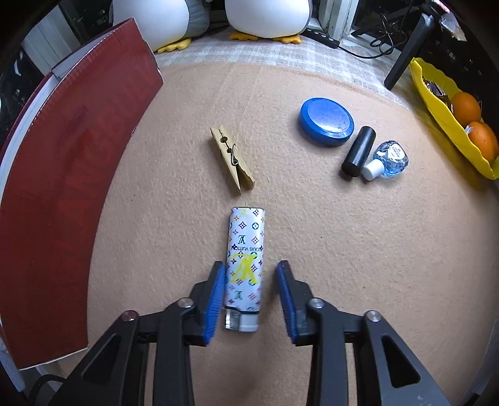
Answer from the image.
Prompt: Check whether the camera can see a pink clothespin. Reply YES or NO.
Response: NO

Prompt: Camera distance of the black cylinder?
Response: about 130 mm

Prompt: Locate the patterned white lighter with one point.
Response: (246, 237)

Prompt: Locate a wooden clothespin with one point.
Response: (232, 159)

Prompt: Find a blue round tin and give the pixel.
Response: (327, 122)

